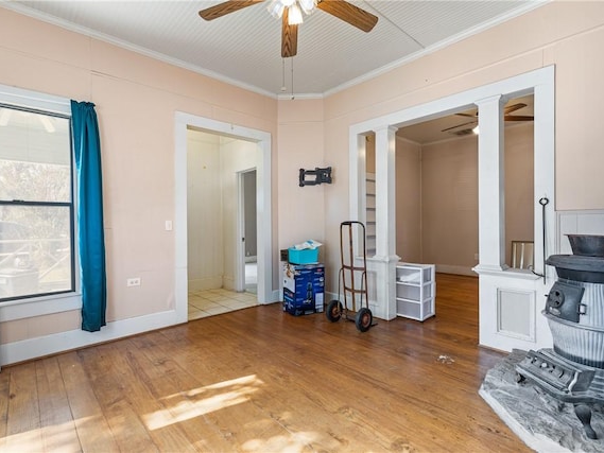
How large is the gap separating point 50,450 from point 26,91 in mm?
3024

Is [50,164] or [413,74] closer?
[50,164]

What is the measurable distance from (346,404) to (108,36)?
4276 millimetres

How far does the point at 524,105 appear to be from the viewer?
4.23 m

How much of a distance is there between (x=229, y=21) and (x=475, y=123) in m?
4.84

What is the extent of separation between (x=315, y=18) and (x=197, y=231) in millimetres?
4092

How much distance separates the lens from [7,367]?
2818 millimetres

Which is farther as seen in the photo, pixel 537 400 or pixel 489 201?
pixel 489 201

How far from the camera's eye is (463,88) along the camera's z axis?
11.1 ft

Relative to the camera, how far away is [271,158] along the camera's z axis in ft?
16.2

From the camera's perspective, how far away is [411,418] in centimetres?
202

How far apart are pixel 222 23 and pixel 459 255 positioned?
647 cm

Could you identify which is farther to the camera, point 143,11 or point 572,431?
point 143,11

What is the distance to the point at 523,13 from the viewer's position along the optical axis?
9.63 feet

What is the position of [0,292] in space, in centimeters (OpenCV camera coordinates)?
(-278, 61, 291)

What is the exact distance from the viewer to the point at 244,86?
15.1 ft

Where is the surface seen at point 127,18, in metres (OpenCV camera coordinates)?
(-1.73, -2.06, 3.13)

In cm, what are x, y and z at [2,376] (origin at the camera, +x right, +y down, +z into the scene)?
(-252, 126, 267)

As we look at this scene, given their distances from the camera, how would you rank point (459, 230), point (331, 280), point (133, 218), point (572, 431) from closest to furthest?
1. point (572, 431)
2. point (133, 218)
3. point (331, 280)
4. point (459, 230)

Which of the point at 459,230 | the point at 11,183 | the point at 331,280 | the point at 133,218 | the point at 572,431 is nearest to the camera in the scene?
the point at 572,431

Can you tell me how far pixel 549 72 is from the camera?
2.77 m

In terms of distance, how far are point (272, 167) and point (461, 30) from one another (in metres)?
2.93

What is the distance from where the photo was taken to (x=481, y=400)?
7.18 ft
